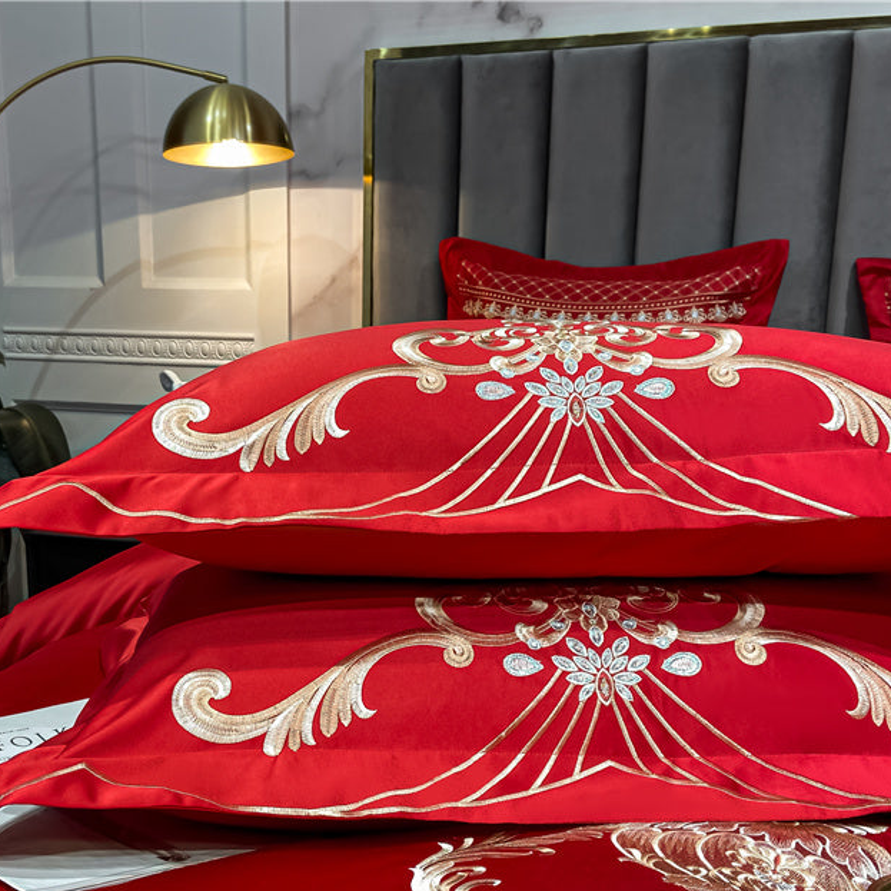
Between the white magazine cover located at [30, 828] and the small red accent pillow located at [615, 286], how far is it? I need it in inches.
51.5 in.
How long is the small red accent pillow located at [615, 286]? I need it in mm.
491 mm.
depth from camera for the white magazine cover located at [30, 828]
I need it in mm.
1188 mm.
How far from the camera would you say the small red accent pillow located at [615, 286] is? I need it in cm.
213.9 cm.
